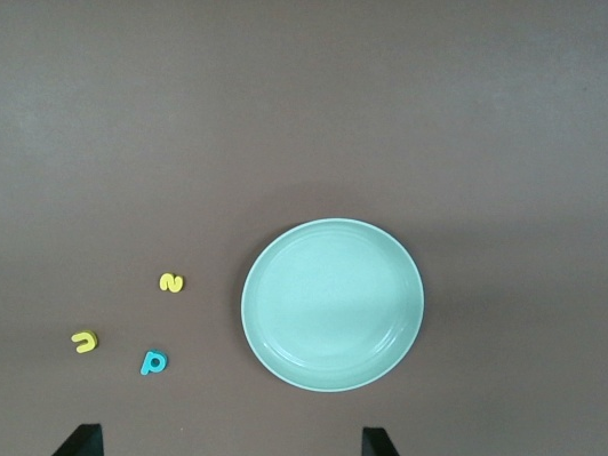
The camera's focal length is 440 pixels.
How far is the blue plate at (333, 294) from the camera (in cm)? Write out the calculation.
Actual span ≈ 19.8 cm
Edges: (268, 369), (396, 241)
Span in pixels = √((396 − 268)² + (369 − 241)²) = 181 px
Distance from the camera = focal length × actual span / span in pixels = 440 × 19.8 / 181 = 48.1 cm
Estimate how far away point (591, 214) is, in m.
0.482
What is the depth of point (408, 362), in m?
0.524
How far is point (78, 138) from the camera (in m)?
0.459
